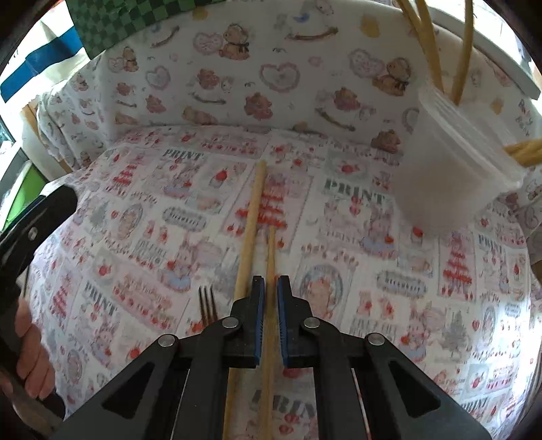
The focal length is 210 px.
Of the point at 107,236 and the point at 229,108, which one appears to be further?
the point at 229,108

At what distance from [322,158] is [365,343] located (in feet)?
0.519

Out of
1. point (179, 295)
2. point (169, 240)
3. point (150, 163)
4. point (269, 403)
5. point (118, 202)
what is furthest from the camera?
point (150, 163)

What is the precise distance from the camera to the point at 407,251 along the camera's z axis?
0.134 metres

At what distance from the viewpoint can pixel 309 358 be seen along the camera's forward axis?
6.2 centimetres

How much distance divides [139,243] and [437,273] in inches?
9.67

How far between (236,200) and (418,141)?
14.5 cm

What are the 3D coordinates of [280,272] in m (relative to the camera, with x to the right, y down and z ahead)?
(0.007, 0.029, 0.135)

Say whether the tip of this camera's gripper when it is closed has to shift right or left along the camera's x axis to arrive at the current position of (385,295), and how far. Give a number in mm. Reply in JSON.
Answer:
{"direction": "right", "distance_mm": 77}

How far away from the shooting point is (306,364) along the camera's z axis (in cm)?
6.3

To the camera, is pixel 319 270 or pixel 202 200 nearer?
pixel 319 270

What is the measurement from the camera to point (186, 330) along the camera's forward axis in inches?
4.67

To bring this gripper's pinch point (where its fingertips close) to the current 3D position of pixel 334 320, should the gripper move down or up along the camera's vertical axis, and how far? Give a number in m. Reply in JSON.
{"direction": "down", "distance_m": 0.021}

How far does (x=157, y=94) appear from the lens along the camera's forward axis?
17.8 cm

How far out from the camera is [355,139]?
18.1 cm

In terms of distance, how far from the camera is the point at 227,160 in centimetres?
18.5

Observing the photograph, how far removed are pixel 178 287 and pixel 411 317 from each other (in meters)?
0.165

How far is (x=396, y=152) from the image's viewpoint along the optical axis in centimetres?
17.5

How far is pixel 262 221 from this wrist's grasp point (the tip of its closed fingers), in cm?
4.9

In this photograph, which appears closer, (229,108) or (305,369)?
(305,369)

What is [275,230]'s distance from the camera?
0.488 feet

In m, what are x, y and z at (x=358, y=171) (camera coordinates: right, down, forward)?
(0.079, -0.052, 0.171)

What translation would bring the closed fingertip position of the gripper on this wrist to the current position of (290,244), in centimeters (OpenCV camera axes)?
(1.3, -2.5, 1.4)

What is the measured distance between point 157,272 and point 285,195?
117 millimetres

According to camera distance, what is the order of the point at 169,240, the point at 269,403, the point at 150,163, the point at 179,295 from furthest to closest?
the point at 150,163, the point at 169,240, the point at 179,295, the point at 269,403

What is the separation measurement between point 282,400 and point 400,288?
10.8 centimetres

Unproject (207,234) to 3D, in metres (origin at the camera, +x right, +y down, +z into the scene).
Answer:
(-0.048, 0.005, 0.151)
